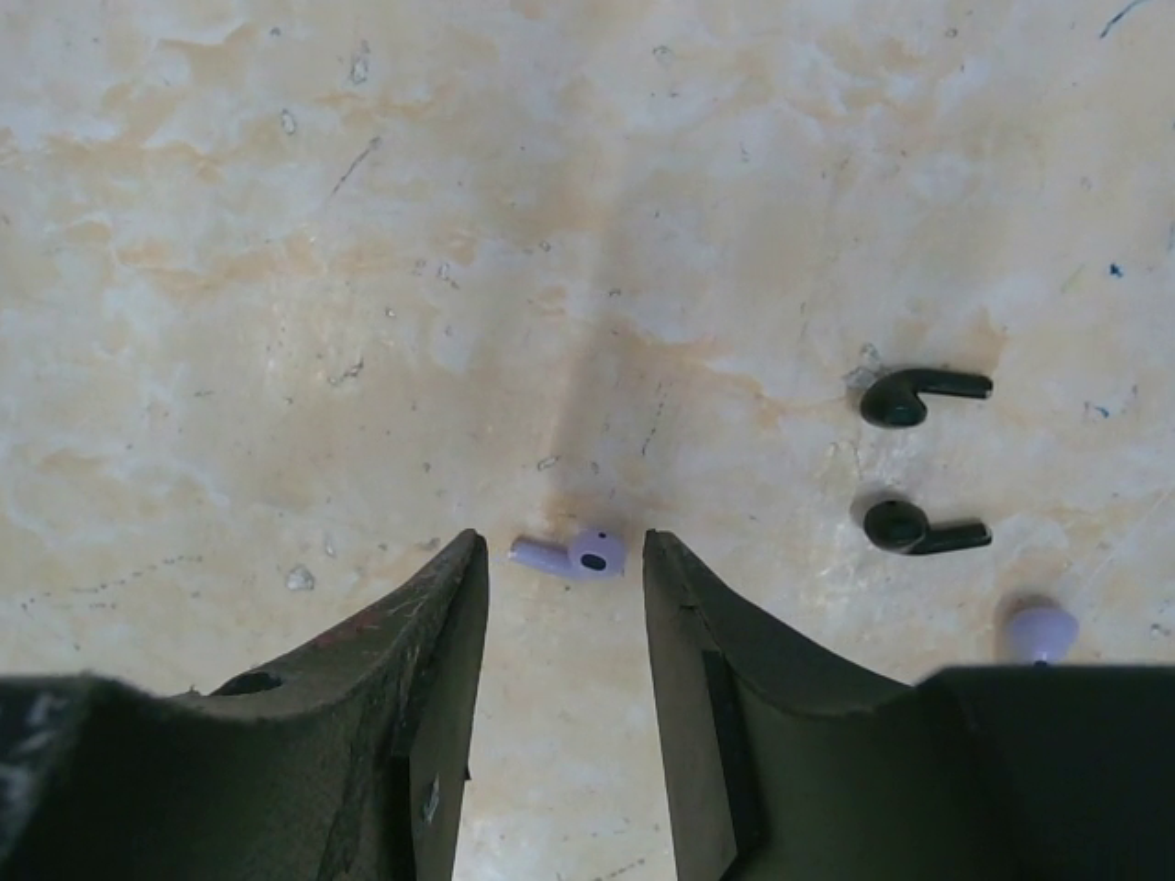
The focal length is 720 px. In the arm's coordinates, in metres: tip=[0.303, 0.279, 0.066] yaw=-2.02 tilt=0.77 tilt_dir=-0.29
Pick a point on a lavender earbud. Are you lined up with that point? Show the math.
Lavender earbud: pixel (593, 555)
Where the gripper would land if lowered vertically: (598, 498)
Gap right in the picture ≈ -0.001 m
Gap up in the picture ≈ -0.016 m
Picture right, in the arm's axes = (cos(yaw), sin(yaw)) = (cos(-2.02), sin(-2.02)) = (-0.434, -0.901)
Picture up, in the arm's axes = (-sin(yaw), cos(yaw)) = (0.901, -0.434)
Move = gap right * picture right + gap up * picture up = -0.001 * (-0.434, -0.901) + (-0.016) * (0.901, -0.434) = (-0.014, 0.008) m
Goal = tip + move = (0.303, 0.279) + (-0.014, 0.008) = (0.289, 0.287) m
Length of the move = sqrt((-0.014)^2 + 0.008^2) = 0.016 m
Lined up (within 0.02 m)? 0.016 < 0.02, so yes
